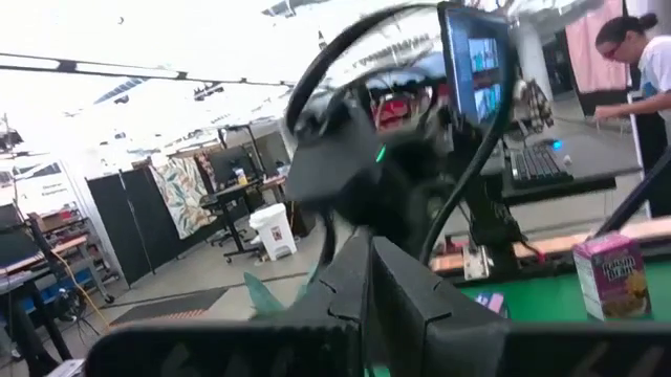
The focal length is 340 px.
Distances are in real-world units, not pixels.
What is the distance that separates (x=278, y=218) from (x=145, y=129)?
8.964 feet

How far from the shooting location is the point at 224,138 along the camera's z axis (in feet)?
17.435

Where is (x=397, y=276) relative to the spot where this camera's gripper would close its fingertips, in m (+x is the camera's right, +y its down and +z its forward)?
(0.003, 0.000, -0.034)

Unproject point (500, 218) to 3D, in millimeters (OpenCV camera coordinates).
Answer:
(319, 53, 666)

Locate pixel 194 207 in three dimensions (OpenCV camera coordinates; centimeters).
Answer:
(-235.6, 26.6, 554.3)

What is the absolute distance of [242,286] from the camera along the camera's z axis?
143.61 inches

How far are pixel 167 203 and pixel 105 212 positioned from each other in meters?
0.863

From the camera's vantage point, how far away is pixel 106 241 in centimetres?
472.8

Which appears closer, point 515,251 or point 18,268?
point 515,251

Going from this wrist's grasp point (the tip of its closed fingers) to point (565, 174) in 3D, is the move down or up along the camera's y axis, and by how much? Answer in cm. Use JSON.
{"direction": "up", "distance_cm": 7.1}

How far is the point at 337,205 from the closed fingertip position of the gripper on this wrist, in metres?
0.099

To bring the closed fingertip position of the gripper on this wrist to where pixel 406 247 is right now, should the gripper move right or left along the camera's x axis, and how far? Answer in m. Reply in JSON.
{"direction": "right", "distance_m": 0.036}

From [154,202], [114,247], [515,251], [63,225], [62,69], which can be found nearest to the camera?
[515,251]

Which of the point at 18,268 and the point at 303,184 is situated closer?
the point at 303,184

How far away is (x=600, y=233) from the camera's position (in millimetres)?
637

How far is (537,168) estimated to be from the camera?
1.098 meters

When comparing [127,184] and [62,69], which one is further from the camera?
[127,184]

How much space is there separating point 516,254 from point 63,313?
3.961m

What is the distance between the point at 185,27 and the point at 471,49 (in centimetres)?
347.6

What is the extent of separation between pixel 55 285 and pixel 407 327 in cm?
396.9

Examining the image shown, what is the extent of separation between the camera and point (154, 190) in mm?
5303

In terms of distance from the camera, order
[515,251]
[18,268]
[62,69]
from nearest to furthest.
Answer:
[515,251]
[18,268]
[62,69]

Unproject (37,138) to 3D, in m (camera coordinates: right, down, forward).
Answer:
(-3.864, -0.679, 4.308)

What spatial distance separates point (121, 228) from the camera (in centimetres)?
487.0

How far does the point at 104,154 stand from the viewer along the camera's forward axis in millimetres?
4867

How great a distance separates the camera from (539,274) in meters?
0.680

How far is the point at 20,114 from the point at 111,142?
105.8cm
